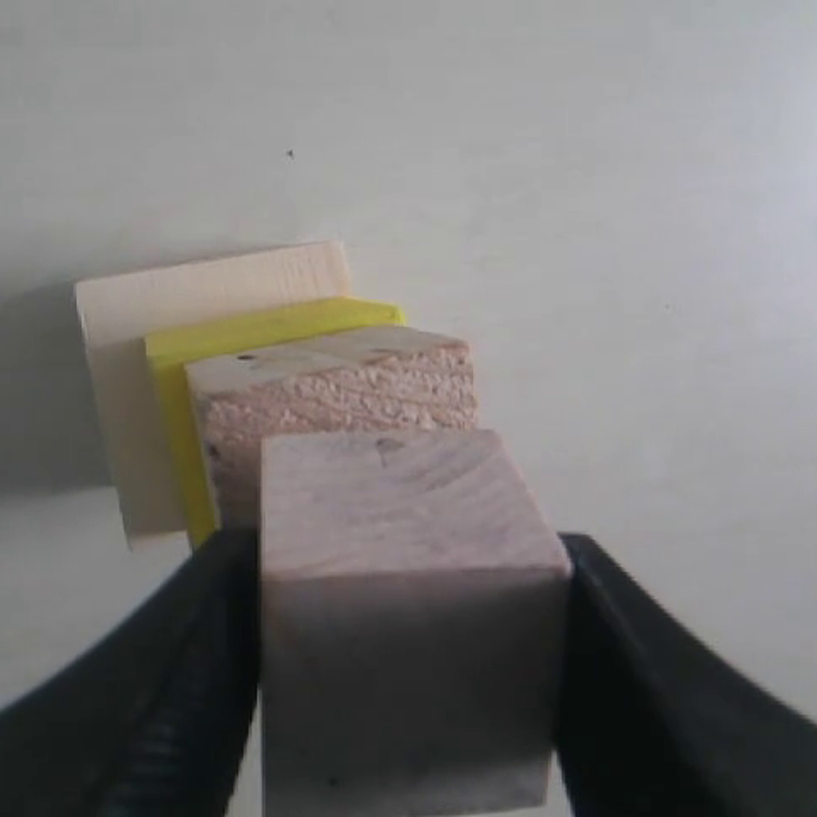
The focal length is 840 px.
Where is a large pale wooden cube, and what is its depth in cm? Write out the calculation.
Location: (414, 565)
Endpoints: (262, 623), (562, 623)
Apparent size = 562 - 262 = 300 px
Physical size ≈ 3.6 cm
Depth = focal length · physical size / apparent size = 840 · 3.6 / 300 = 10.1 cm
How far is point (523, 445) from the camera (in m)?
0.370
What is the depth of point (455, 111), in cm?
34.2
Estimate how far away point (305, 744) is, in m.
0.067
